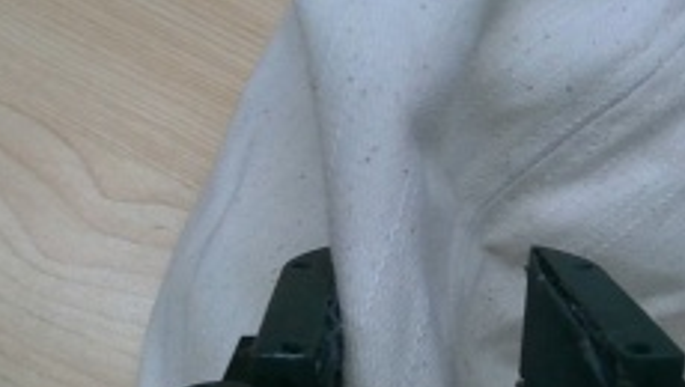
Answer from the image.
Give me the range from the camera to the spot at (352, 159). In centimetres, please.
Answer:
9.6cm
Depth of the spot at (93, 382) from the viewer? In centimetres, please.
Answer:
17.6cm
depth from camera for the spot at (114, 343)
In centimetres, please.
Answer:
18.2cm
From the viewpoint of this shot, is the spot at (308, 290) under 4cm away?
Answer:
no
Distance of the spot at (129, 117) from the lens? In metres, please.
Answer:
0.219m
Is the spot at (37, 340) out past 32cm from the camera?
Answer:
no
